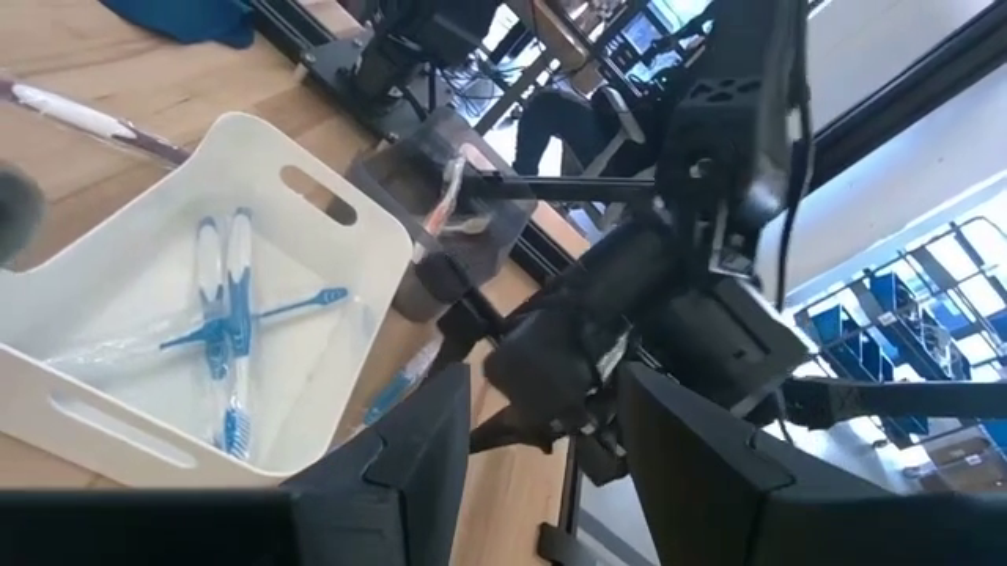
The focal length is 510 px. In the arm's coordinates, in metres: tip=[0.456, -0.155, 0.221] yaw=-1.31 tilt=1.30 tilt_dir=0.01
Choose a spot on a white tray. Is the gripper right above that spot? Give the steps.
White tray: pixel (95, 411)
Going straight down, the gripper lands: below the picture
Error right in the picture ≈ -0.076 m
Error up in the picture ≈ 0.040 m
Picture right, in the arm's axes = (cos(yaw), sin(yaw)) = (cos(-1.31), sin(-1.31)) = (0.258, -0.966)
Picture up, in the arm's axes = (-sin(yaw), cos(yaw)) = (0.966, 0.258)
Move = error right × picture right + error up × picture up = -0.076 × (0.258, -0.966) + 0.040 × (0.966, 0.258) = (0.019, 0.084) m
New position = tip + move = (0.456, -0.155) + (0.019, 0.084) = (0.475, -0.071) m
Distance to move = √(0.019² + 0.084²) = 0.086 m
Lined up (within 0.02 m)? 0.086 ≥ 0.02, so no
